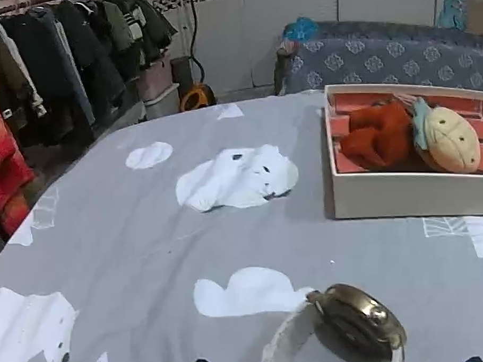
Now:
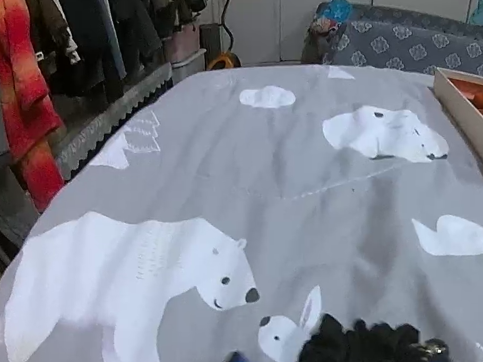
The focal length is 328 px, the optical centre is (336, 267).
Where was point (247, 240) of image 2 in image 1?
[80, 311]
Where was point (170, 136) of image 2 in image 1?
[64, 210]
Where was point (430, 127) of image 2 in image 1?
[290, 159]
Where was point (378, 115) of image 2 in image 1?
[236, 157]
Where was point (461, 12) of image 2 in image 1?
[428, 16]
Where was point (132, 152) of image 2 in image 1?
[36, 229]
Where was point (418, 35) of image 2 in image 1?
[372, 47]
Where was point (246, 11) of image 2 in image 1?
[215, 41]
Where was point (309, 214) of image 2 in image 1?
[124, 283]
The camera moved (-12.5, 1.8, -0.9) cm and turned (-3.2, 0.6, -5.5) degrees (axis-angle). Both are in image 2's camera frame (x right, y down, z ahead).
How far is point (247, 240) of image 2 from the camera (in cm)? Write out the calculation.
Match in image 1: (80, 311)
Lens distortion: too large to triangulate
Estimated depth: about 17.3 cm
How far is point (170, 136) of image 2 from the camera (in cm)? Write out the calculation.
Match in image 1: (64, 210)
Lens distortion: too large to triangulate
Estimated depth: about 24.5 cm
